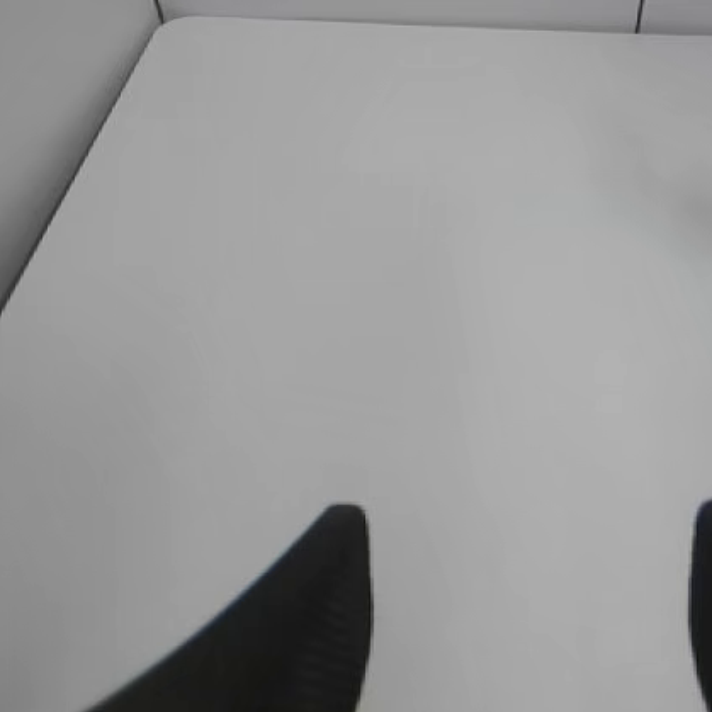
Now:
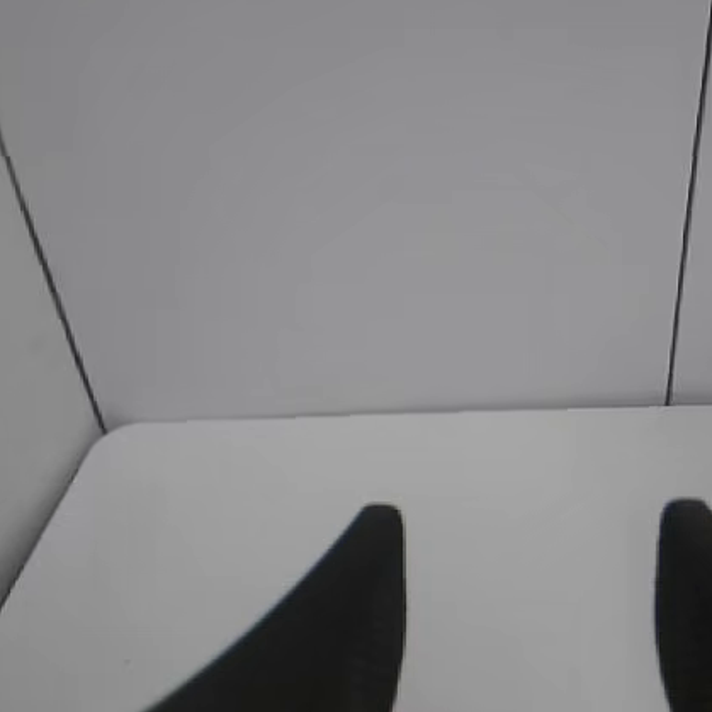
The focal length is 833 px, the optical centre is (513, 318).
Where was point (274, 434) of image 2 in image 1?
[306, 30]
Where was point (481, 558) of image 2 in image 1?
[479, 117]
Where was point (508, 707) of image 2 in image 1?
[497, 197]
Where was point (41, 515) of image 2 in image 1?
[123, 70]
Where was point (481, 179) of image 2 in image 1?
out of view
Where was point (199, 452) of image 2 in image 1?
[245, 38]
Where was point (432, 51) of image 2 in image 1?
out of view
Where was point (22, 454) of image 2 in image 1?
[107, 10]
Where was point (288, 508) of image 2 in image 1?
[323, 78]
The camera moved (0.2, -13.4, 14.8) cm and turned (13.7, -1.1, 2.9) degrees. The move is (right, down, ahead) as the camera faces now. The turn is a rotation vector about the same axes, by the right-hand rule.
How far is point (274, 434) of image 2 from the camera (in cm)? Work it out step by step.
In image 1: (306, 30)
Lens distortion: small
With the camera's turn undone = (306, 30) rotated by (-13.7, 1.1, -2.9) degrees = (324, 250)
Shift in y = 250 - 434 = -184 px
Pixels from centre = 250 - 318 = -68 px
Depth = (focal length * move down - pixels from centre * move ahead) / shift = (833 * (-13.4) - (-68) * 14.8) / (-184) = (-11162.2 - (-1006.4)) / (-184) = -10155.8 / (-184) = 55.2 cm
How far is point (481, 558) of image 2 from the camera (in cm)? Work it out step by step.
In image 1: (479, 117)
Lens distortion: small
With the camera's turn undone = (479, 117) rotated by (-13.7, 1.1, -2.9) degrees = (491, 321)
Shift in y = 321 - 558 = -237 px
Pixels from centre = 321 - 318 = 3 px
Depth = (focal length * move down - pixels from centre * move ahead) / shift = (833 * (-13.4) - 3 * 14.8) / (-237) = (-11162.2 - 44.4) / (-237) = -11206.6 / (-237) = 47.3 cm
